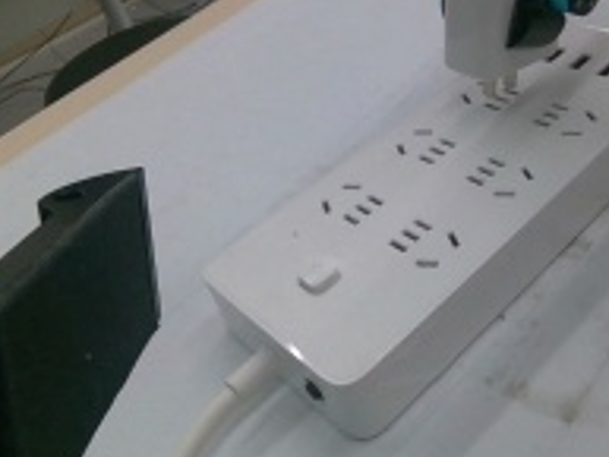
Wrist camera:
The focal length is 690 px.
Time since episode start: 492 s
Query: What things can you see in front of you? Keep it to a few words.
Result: Power strip, white plug, cable, table, dark gripper finger
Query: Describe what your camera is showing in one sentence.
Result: A white power strip with several sockets and a switch lies on a pale table, with a white plug at its far end and a dark gripper part at the left edge.
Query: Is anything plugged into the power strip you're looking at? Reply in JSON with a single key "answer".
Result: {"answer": "yes"}
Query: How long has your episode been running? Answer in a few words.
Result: 492 s
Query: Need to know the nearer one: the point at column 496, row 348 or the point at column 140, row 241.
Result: The point at column 140, row 241.
